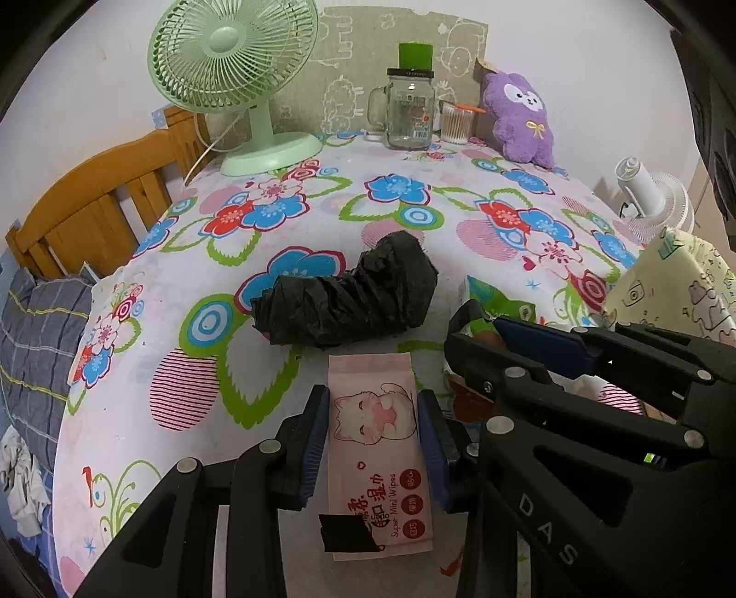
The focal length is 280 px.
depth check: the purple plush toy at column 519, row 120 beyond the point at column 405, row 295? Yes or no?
Yes.
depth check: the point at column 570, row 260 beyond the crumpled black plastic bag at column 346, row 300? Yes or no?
Yes.
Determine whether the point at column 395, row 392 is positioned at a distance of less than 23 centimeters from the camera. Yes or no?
Yes.
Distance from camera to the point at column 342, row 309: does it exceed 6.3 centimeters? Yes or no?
Yes.
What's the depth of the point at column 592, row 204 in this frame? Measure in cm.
32.6 centimeters or so.
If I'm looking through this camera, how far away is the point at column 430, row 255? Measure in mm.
It's about 218 millimeters away.
